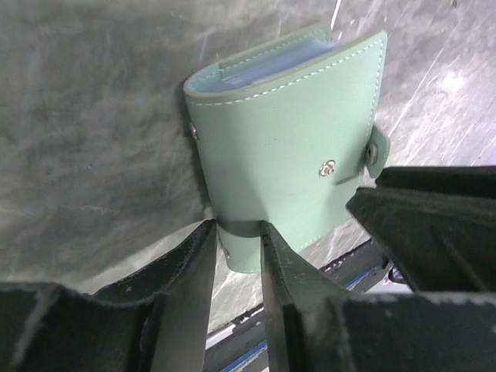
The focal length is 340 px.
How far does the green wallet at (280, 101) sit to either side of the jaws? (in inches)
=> Probably 0.6 inches to the right.
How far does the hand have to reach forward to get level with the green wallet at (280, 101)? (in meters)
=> Approx. 0.011 meters.
